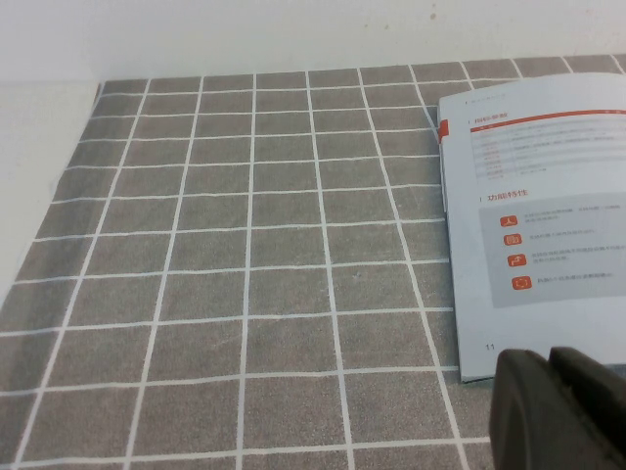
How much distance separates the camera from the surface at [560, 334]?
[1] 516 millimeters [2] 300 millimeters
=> [2]
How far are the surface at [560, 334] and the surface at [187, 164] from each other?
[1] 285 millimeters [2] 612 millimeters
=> [1]
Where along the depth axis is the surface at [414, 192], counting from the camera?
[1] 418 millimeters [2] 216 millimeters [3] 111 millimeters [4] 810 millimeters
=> [1]
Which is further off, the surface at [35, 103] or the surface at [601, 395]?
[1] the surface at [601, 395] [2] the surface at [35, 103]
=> [2]
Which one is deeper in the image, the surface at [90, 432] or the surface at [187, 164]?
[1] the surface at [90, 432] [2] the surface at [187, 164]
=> [2]
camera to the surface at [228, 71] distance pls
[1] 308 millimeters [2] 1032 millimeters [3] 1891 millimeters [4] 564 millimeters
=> [4]
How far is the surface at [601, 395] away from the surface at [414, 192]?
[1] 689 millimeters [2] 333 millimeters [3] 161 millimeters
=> [2]
